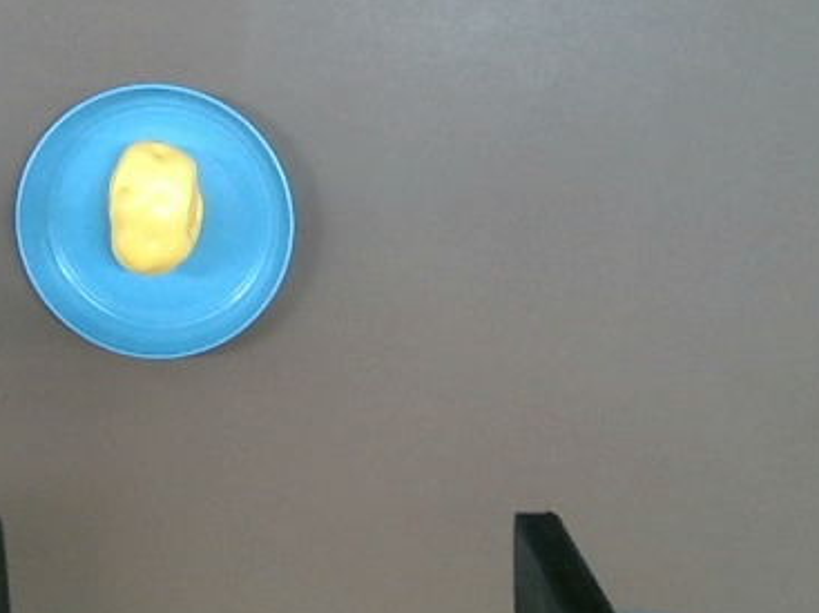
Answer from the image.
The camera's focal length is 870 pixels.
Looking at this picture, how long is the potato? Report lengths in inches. approx. 3.6 in
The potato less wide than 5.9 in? yep
